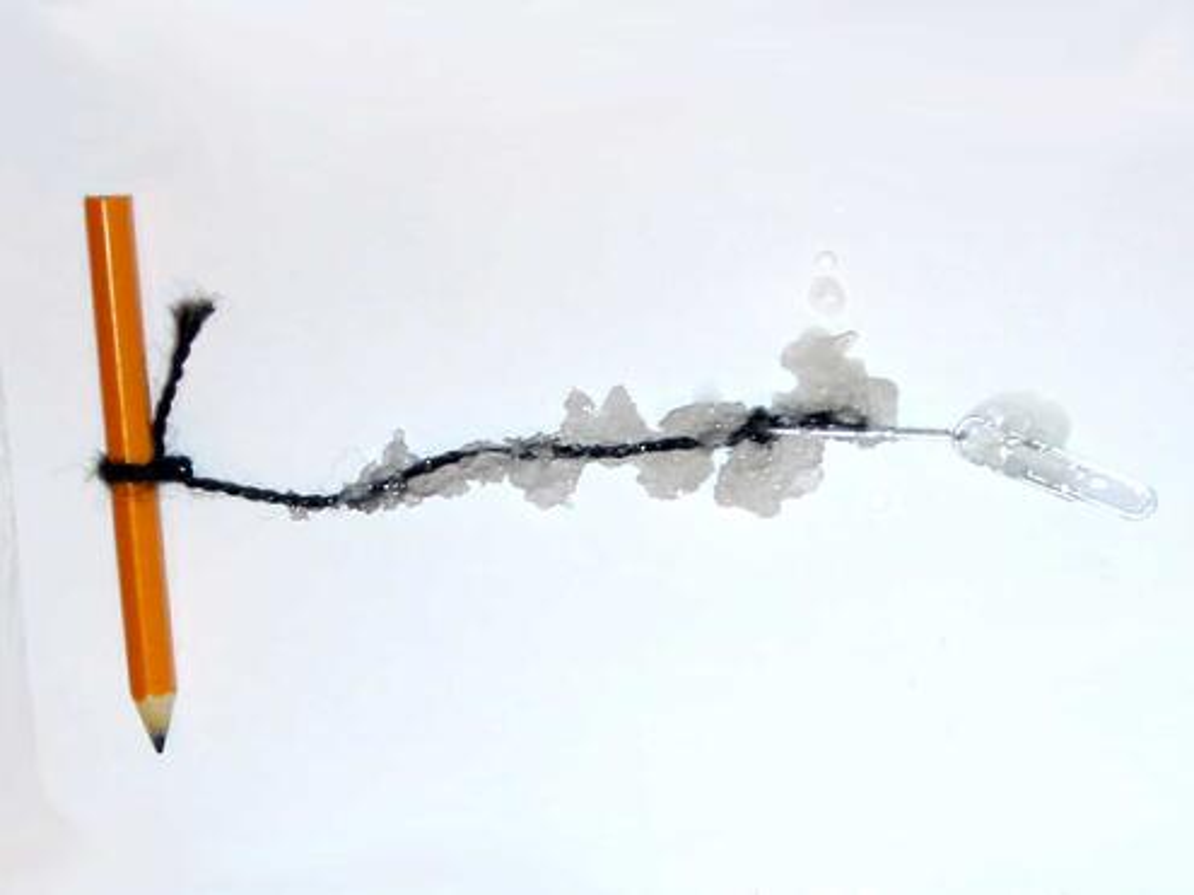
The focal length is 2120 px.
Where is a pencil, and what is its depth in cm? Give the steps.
Position in the image: (133, 452)
Opposite edges: (104, 196), (157, 751)
Span in the image = √((157 − 104)² + (751 − 196)²) = 558 px
True span ≈ 8.8 cm
Depth = focal length × true span / span in the image = 2120 × 8.8 / 558 = 33.4 cm
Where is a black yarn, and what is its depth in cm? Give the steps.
Position in the image: (423, 466)
Opposite edges: (104, 459), (857, 430)
Span in the image = √((857 − 104)² + (459 − 430)²) = 754 px
True span ≈ 11.9 cm
Depth = focal length × true span / span in the image = 2120 × 11.9 / 754 = 33.5 cm
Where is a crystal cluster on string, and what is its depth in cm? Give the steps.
Position in the image: (666, 469)
Opposite edges: (358, 488), (893, 406)
Span in the image = √((893 − 358)² + (488 − 406)²) = 541 px
True span ≈ 8.5 cm
Depth = focal length × true span / span in the image = 2120 × 8.5 / 541 = 33.3 cm
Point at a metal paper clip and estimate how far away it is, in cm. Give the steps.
Position in the image: (1050, 466)
Opposite edges: (953, 430), (1154, 510)
Span in the image = √((1154 − 953)² + (510 − 430)²) = 216 px
True span ≈ 3.3 cm
Depth = focal length × true span / span in the image = 2120 × 3.3 / 216 = 32.4 cm
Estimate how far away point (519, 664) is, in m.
0.34
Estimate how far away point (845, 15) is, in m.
0.32
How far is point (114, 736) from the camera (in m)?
0.34
